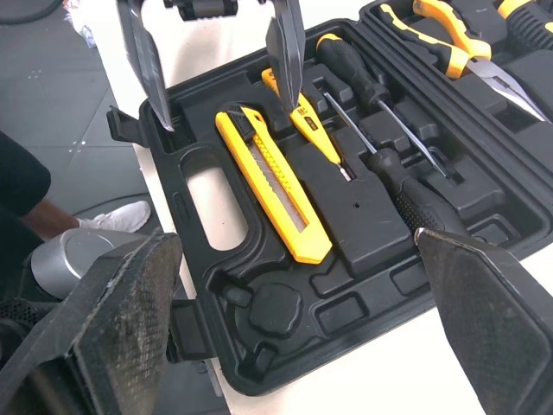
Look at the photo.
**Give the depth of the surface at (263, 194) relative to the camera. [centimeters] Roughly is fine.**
21 cm

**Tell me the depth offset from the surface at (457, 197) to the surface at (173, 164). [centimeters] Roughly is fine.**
4 cm

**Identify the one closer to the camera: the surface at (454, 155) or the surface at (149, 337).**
the surface at (149, 337)

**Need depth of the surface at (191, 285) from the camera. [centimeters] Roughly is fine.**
20 cm

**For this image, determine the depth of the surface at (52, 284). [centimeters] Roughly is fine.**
35 cm

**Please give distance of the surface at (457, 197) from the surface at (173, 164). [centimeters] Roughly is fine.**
18 cm

